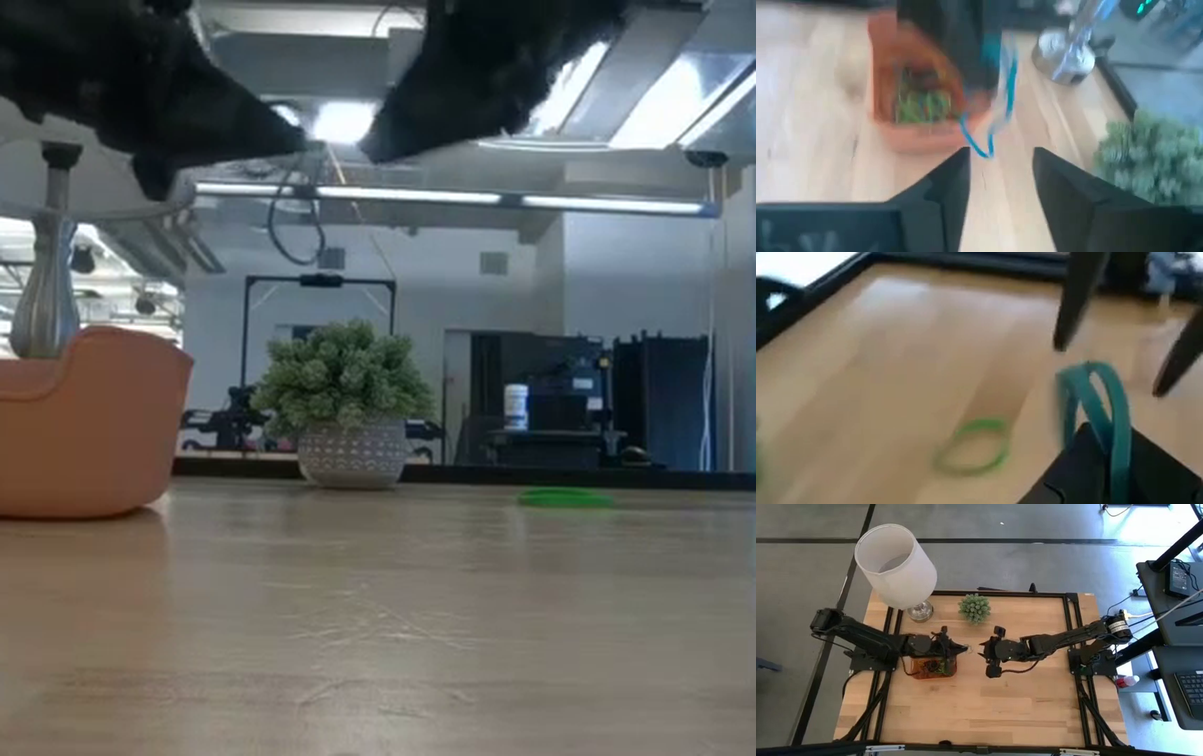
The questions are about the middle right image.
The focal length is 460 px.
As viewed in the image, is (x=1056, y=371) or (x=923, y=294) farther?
(x=923, y=294)

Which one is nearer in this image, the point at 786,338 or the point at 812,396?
the point at 812,396

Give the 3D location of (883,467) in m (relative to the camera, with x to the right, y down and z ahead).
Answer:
(-0.072, 0.069, 0.371)

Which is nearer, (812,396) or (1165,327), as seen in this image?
(812,396)

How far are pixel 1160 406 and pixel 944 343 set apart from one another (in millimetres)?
237

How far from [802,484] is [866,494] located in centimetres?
5.0

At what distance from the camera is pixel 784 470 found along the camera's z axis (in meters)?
0.375

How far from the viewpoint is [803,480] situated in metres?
0.366

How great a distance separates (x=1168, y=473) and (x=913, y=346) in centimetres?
44.9

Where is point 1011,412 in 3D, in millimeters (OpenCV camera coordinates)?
(30, 30, 414)

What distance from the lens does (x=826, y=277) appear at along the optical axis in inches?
24.17

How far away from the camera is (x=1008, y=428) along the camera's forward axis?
0.399m

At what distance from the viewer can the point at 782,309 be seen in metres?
0.557

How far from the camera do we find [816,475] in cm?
37.0

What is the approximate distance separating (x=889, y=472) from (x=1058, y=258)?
417mm

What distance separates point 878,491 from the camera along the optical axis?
1.159 feet

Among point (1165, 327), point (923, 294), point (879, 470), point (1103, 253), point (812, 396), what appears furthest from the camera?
point (923, 294)

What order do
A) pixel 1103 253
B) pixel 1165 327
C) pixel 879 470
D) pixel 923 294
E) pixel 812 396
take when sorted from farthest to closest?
pixel 923 294 → pixel 1165 327 → pixel 812 396 → pixel 879 470 → pixel 1103 253

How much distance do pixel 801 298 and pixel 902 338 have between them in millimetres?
138

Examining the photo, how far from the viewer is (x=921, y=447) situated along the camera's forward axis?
387 mm

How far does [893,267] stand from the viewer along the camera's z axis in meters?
0.679

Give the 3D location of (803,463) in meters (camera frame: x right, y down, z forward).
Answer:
(-0.133, 0.065, 0.381)

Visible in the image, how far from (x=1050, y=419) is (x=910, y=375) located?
149mm
